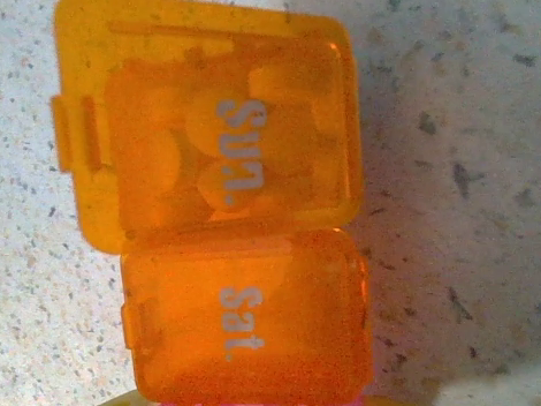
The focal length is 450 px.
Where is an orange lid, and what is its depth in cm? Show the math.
Position in the image: (205, 117)
Endpoints: (55, 122), (356, 107)
Size in pixels = sqrt((356 - 55)^2 + (122 - 107)^2) = 301 px
Real size ≈ 4.5 cm
Depth = focal length * real size / size in pixels = 450 * 4.5 / 301 = 6.7 cm
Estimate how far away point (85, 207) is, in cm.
6.9
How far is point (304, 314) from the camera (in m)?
0.069
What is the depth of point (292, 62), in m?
0.065
